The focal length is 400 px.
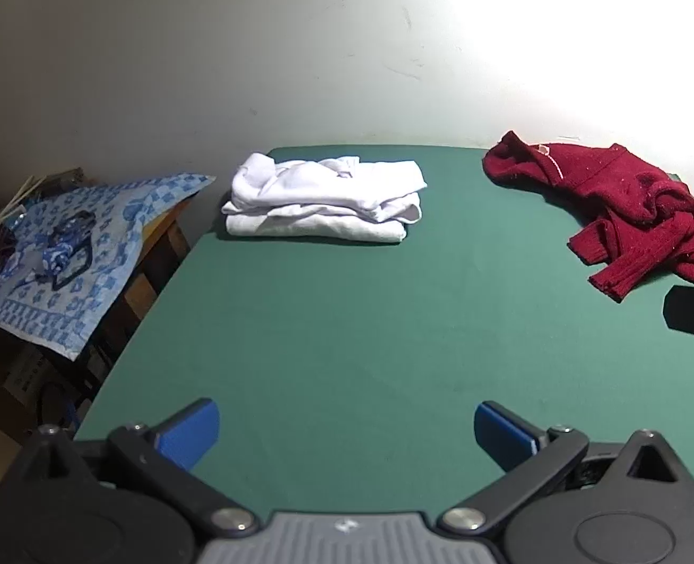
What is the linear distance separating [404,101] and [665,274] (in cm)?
49.0

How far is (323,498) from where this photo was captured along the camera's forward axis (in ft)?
0.884

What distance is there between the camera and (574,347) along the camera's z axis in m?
0.332

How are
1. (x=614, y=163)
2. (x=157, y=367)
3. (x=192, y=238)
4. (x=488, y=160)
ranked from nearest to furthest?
1. (x=157, y=367)
2. (x=614, y=163)
3. (x=488, y=160)
4. (x=192, y=238)

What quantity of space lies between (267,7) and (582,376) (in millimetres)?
700

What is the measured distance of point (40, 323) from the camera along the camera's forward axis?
0.497 metres

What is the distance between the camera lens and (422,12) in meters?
0.506

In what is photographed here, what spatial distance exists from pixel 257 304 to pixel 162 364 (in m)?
0.127

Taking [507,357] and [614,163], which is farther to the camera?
[614,163]

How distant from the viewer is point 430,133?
65.3cm

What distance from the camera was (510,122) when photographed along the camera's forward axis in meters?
0.596

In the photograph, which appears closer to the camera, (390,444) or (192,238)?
(390,444)

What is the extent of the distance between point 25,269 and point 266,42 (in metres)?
0.659

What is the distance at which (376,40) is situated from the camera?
558mm

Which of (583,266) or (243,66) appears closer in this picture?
(583,266)

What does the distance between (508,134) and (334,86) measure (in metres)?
0.307

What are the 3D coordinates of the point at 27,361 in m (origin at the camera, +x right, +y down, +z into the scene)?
(-1.154, 0.262, 1.052)

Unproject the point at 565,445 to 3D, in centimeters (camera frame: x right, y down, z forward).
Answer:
(5.5, 4.0, 8.1)

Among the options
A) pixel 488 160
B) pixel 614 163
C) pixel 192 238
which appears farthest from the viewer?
pixel 192 238

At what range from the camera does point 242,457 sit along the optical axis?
0.302 metres

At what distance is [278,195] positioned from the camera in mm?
496

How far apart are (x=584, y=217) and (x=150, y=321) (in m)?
0.585

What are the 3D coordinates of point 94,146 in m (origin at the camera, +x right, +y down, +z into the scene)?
(-0.651, -0.362, 0.828)
